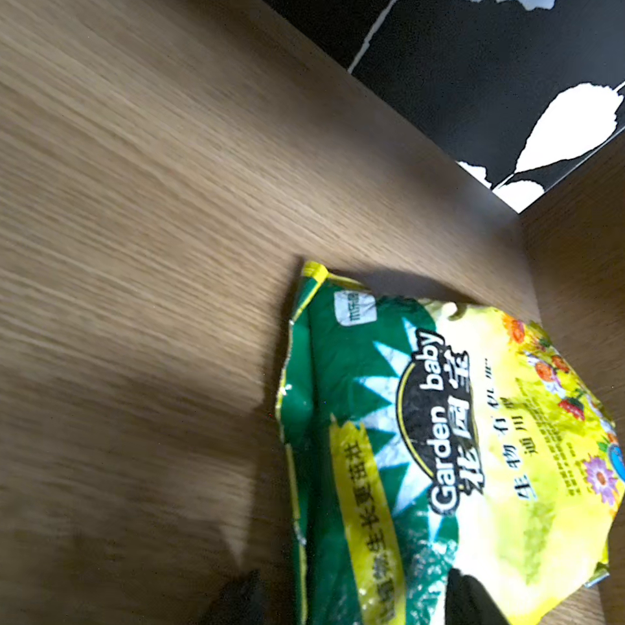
Q: Check whether the yellow fertilizer bag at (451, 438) lies right of the TCP.
A: yes
Q: By how much should the gripper move forward to bring its tips level with the yellow fertilizer bag?
A: 2.9 centimeters
